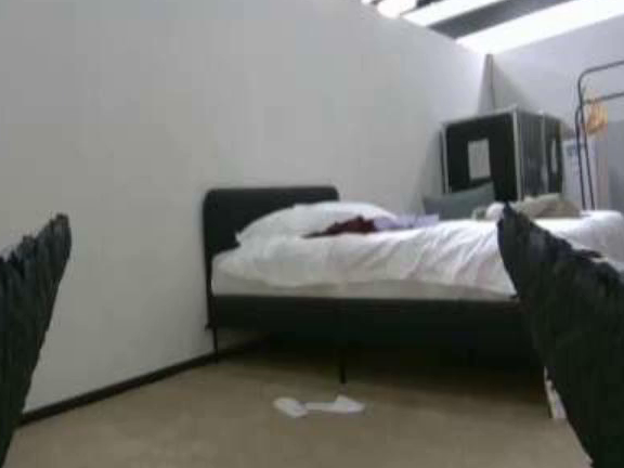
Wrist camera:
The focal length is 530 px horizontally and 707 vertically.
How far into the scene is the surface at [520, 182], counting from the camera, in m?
Around 5.39 m.
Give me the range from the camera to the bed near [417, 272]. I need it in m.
Around 2.36 m.
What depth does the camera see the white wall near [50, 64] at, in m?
Around 2.47 m.
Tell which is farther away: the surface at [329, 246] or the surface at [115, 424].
The surface at [329, 246].
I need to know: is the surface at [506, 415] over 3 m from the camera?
No.
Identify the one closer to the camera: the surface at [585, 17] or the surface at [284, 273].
The surface at [284, 273].
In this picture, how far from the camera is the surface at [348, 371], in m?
Around 2.79 m.
